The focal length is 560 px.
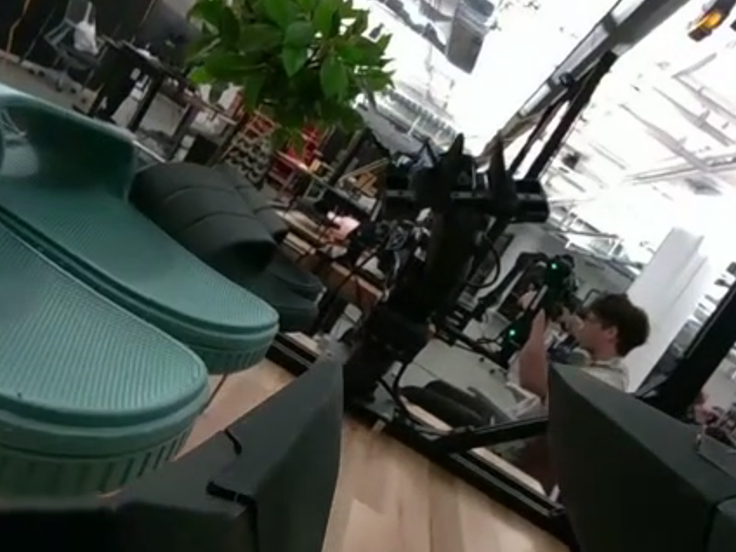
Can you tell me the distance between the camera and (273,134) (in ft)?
2.134

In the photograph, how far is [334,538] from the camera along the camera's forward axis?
0.473 metres

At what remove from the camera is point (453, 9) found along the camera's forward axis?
4882 millimetres

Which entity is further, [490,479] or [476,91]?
[476,91]

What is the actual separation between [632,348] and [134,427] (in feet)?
7.865

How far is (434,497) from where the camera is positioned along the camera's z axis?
2.157 feet

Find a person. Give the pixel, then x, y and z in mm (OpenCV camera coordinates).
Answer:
(604, 332), at (976, 232, 2243)

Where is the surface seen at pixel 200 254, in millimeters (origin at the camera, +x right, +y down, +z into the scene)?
(-94, -12, 327)

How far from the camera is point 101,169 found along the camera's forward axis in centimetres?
32.3

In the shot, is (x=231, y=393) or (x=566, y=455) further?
(x=231, y=393)

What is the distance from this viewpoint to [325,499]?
89mm

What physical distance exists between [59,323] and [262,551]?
0.138 metres

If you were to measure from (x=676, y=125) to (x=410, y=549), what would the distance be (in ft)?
15.322

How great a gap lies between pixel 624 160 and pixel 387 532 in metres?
4.818

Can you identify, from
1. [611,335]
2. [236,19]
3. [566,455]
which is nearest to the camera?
[566,455]

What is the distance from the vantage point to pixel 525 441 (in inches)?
29.36

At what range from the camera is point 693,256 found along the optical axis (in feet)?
14.348

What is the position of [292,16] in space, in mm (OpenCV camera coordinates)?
(-71, -247, 547)
